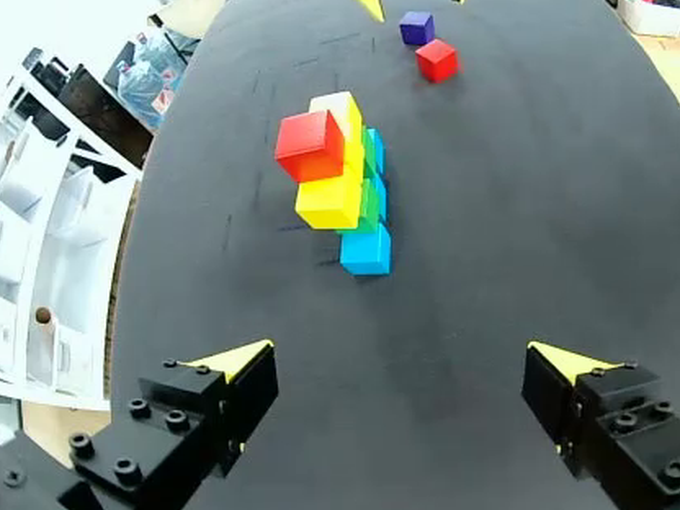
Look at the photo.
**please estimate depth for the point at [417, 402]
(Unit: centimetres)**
The camera is 22.4 cm from the point at [417, 402].

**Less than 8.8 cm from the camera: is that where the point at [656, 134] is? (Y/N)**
N.

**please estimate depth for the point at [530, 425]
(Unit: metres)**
Roughly 0.190 m.

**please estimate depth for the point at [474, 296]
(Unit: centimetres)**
Estimated at 23.4 cm.

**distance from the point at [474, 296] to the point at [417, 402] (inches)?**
Estimated: 3.5 in.

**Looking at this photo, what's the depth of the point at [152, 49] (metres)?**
It's 1.652 m away.

